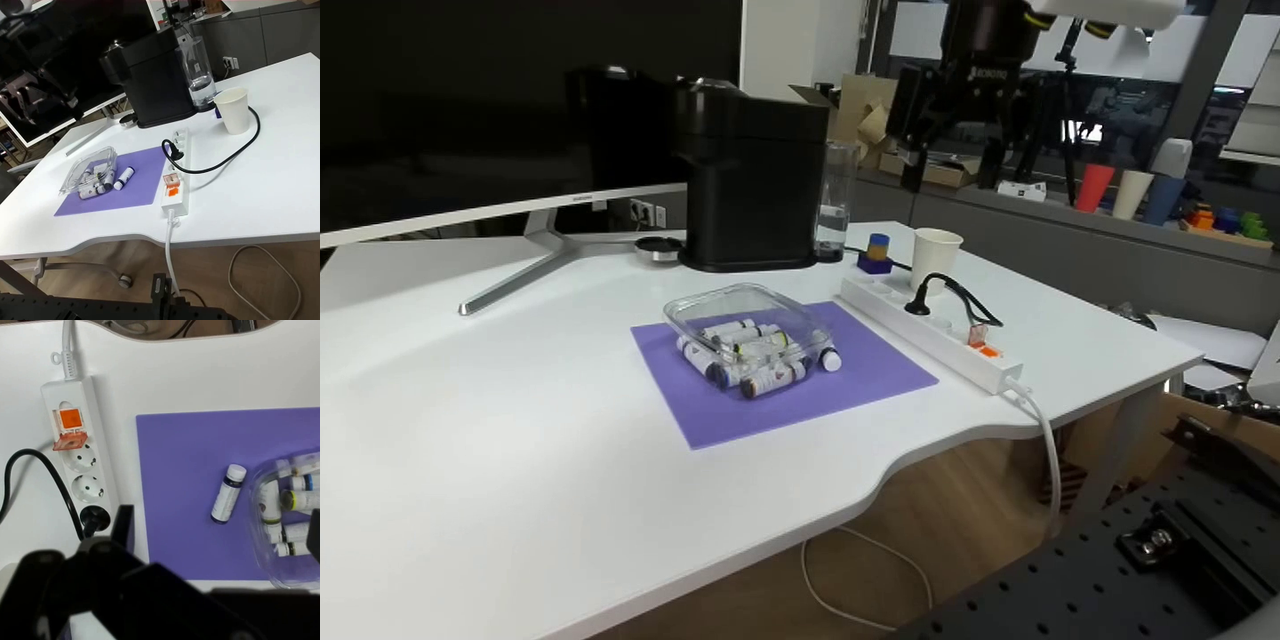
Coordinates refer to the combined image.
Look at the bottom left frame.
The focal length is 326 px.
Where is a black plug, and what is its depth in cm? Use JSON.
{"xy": [95, 517], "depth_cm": 43.0}
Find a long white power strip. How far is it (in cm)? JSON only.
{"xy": [99, 436], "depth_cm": 39.9}
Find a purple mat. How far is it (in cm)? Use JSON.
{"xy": [183, 453], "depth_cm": 42.2}
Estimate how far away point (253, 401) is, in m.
0.388
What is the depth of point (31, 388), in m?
0.395
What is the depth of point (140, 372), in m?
0.382
